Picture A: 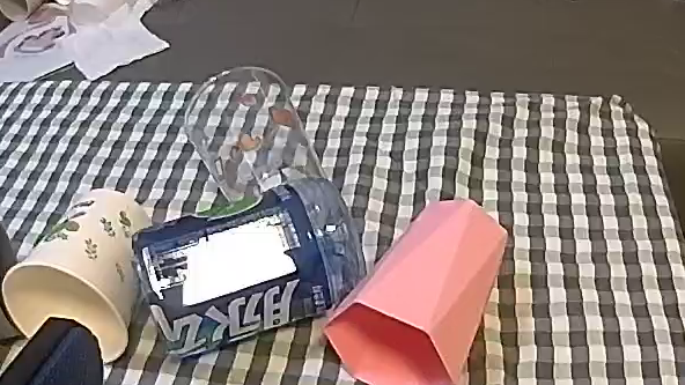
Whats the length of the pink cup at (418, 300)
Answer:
10.6 centimetres
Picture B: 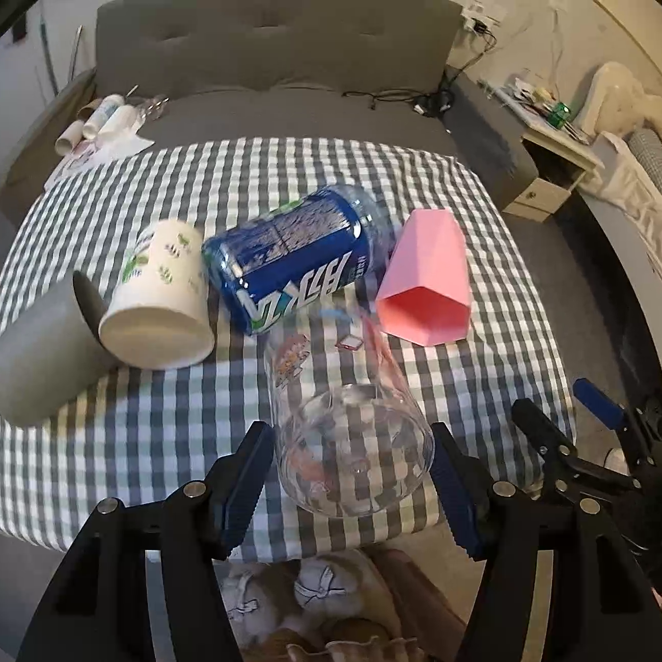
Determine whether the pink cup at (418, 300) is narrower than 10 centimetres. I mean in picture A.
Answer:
Yep
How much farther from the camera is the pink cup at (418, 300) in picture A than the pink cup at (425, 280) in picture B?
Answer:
13.4 centimetres
